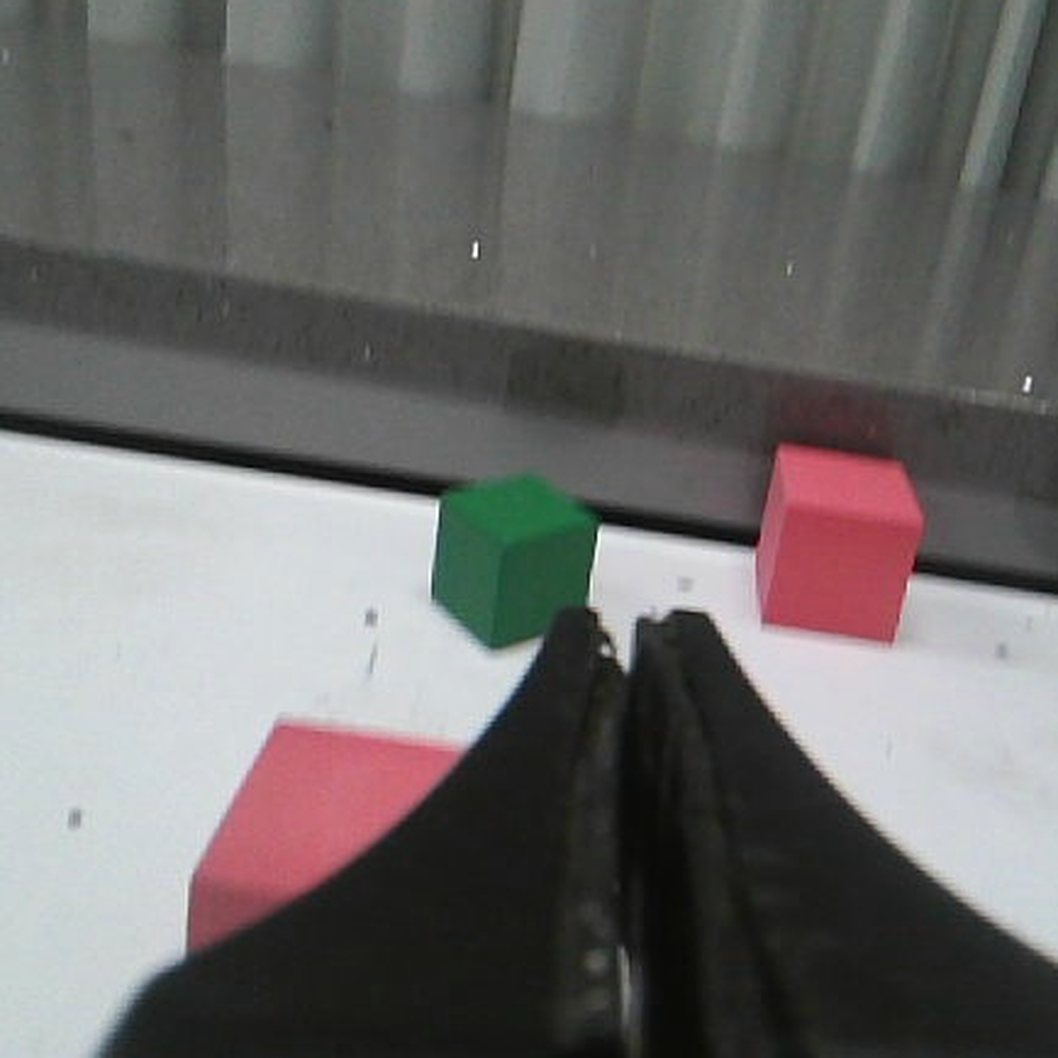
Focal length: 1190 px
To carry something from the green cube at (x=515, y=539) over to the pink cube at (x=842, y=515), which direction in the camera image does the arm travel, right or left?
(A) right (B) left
(A) right
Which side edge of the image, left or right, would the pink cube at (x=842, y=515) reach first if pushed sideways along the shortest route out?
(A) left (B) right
(B) right
